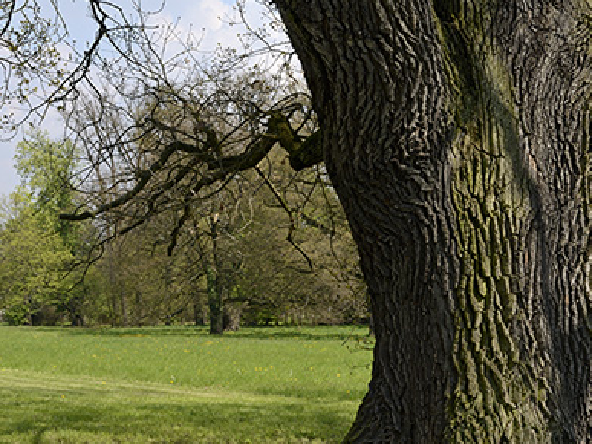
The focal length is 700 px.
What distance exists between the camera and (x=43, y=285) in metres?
44.0

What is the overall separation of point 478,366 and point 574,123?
1.84 metres

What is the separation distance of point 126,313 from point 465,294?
138 feet

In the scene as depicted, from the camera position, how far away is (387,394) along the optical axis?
5.09m

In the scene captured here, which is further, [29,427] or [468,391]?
[29,427]

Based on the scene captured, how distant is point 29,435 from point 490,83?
6.35 m

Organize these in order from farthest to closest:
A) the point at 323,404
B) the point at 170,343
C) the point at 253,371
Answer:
1. the point at 170,343
2. the point at 253,371
3. the point at 323,404

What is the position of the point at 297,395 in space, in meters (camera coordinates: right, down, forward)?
(0.02, 3.33, 13.26)

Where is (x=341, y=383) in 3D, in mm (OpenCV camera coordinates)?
(967, 3430, 14765)

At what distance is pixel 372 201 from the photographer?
4.89 metres

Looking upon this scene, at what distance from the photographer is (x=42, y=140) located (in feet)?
115

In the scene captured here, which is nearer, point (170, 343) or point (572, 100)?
point (572, 100)

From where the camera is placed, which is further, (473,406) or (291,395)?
(291,395)

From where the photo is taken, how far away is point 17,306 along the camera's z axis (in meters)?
49.5

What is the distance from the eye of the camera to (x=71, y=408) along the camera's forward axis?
33.1ft

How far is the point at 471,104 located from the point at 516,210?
30.7 inches

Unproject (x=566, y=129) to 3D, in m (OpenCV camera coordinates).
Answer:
(1.88, -0.64, 5.03)

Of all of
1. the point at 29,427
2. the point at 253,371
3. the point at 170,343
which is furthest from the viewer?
the point at 170,343

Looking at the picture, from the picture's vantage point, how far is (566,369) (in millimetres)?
4863

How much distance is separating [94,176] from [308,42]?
3.49 meters

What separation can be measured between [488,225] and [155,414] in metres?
6.49

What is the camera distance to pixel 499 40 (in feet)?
16.3

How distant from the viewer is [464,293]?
471 centimetres
